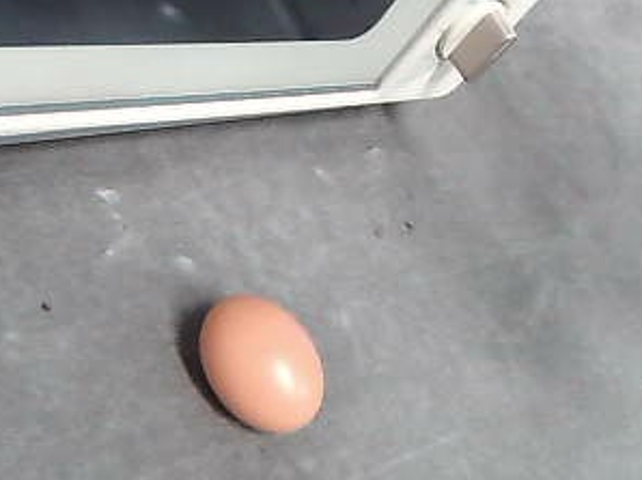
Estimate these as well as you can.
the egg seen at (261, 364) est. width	1.7 inches.
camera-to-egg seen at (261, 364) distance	14.7 inches.
